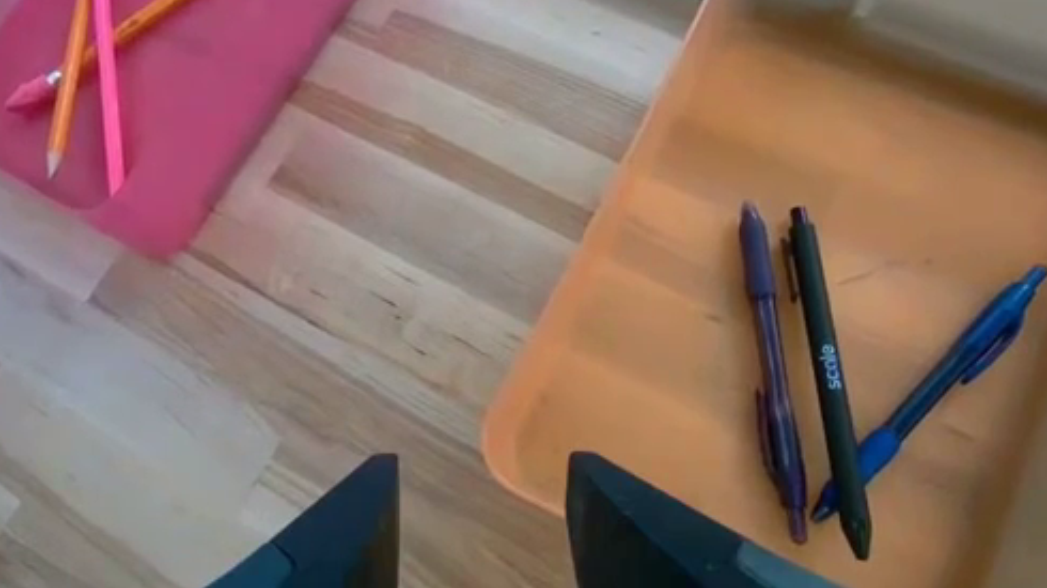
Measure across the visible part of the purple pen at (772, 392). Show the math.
Physical size ≈ 14.0 cm
Endpoints: (743, 204), (795, 540)
Apparent size = √((795 - 743)² + (540 - 204)²) = 340 px
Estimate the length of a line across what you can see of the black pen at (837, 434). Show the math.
Physical size ≈ 14.3 cm
Endpoints: (793, 211), (863, 559)
Apparent size = √((863 - 793)² + (559 - 211)²) = 355 px
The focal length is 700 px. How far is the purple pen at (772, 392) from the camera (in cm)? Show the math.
Distance = focal length · physical size / apparent size = 700 · 14.0 / 340 = 28.8 cm
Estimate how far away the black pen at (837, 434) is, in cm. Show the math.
Distance = focal length · physical size / apparent size = 700 · 14.3 / 355 = 28.2 cm
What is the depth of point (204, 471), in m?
0.301
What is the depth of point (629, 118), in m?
0.322
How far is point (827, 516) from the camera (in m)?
0.269
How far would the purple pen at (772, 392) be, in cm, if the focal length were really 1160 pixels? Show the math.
Distance = focal length · physical size / apparent size = 1160 · 14.0 / 340 = 47.8 cm
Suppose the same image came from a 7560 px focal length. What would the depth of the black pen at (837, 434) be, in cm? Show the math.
Distance = focal length · physical size / apparent size = 7560 · 14.3 / 355 = 304.5 cm
